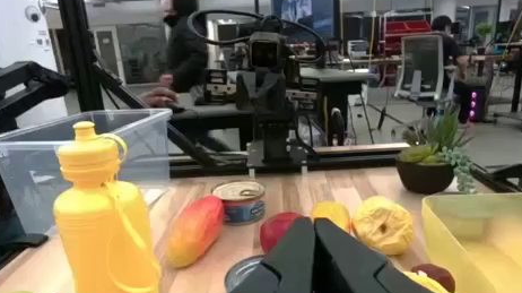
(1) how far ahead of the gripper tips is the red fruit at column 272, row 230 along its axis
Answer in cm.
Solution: 27.5
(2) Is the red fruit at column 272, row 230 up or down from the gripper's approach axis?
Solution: down
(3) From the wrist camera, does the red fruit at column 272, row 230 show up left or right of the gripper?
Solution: left
